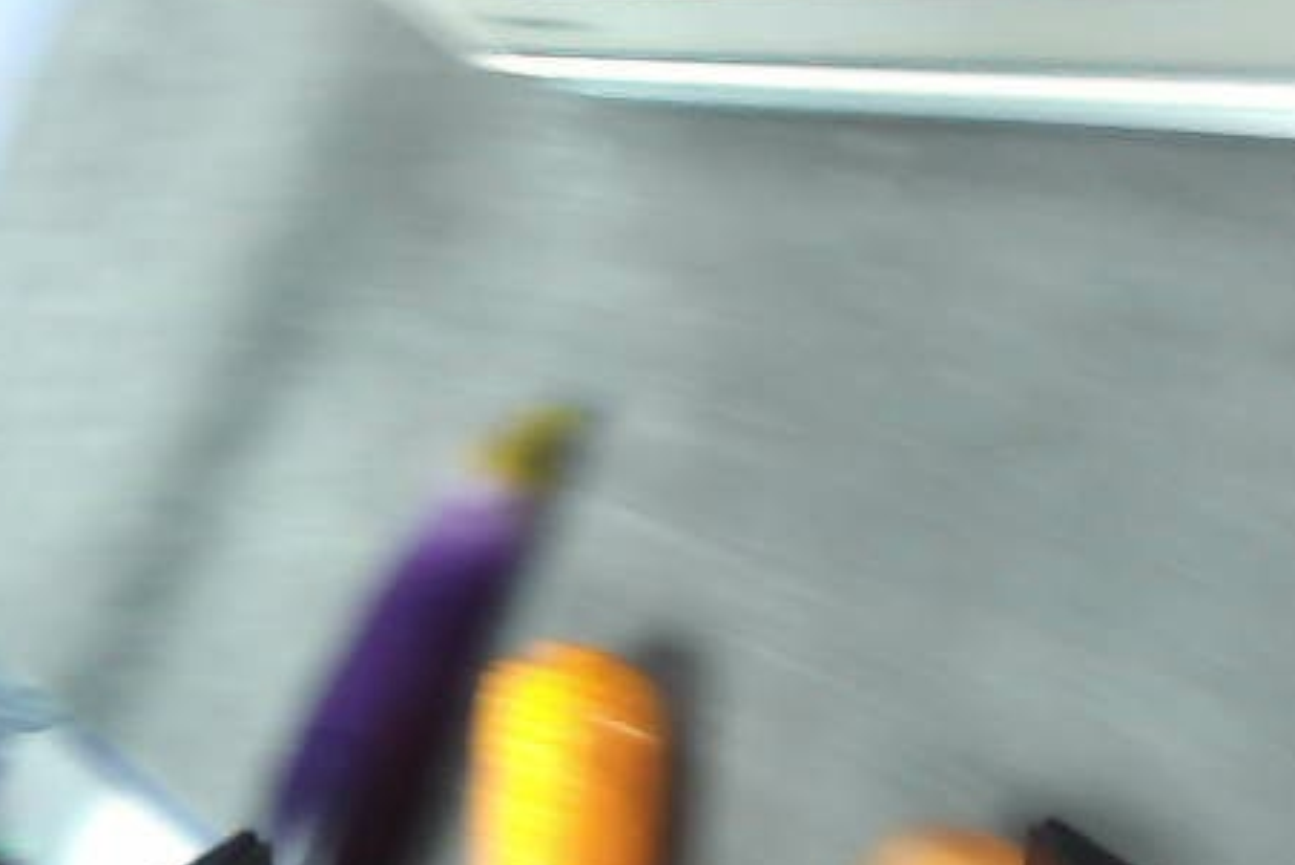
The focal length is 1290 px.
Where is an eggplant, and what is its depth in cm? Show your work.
Pixel: (397, 705)
Endpoints: (339, 658), (465, 707)
Size in pixels = sqrt((465 - 339)**2 + (707 - 658)**2) = 135 px
Physical size ~ 4.4 cm
Depth = focal length * physical size / size in pixels = 1290 * 4.4 / 135 = 42.0 cm
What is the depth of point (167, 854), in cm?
50.0
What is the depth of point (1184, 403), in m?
0.32
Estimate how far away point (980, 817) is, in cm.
31.9
